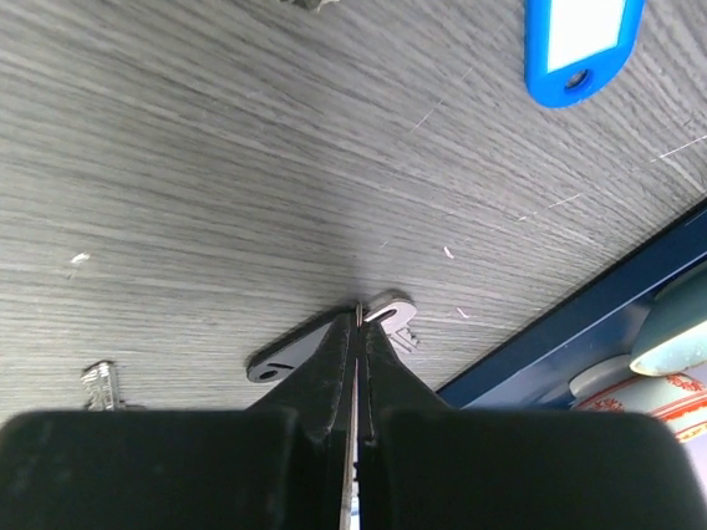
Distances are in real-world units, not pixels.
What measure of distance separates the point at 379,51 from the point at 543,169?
0.210 feet

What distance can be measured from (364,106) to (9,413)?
135 mm

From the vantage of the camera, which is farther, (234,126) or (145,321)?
(145,321)

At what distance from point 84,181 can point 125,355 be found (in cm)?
6.6

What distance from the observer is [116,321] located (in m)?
0.123

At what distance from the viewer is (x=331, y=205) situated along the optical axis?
11.2 cm

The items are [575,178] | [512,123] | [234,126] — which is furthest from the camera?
[575,178]

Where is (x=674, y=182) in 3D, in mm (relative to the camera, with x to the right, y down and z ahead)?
(105, -27, 155)

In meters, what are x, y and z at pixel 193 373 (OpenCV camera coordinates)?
(-0.052, 0.035, 0.159)

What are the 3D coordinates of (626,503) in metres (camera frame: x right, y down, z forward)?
(0.017, 0.015, 0.030)

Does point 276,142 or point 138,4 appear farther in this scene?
point 276,142

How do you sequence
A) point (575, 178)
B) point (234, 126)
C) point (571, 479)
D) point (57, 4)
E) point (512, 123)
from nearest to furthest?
point (571, 479) < point (57, 4) < point (234, 126) < point (512, 123) < point (575, 178)

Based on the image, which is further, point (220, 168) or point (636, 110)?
point (636, 110)

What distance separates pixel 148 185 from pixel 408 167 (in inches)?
2.15

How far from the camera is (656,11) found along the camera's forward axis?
95 mm

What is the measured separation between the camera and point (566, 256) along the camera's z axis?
17.7 centimetres

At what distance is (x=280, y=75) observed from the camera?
8.1cm

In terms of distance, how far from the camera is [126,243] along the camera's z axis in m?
0.102

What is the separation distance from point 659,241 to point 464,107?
128 millimetres

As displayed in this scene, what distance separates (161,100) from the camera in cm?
7.9

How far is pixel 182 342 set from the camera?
0.462ft

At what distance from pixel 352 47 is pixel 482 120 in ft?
0.122

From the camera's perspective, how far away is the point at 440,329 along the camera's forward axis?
0.637ft
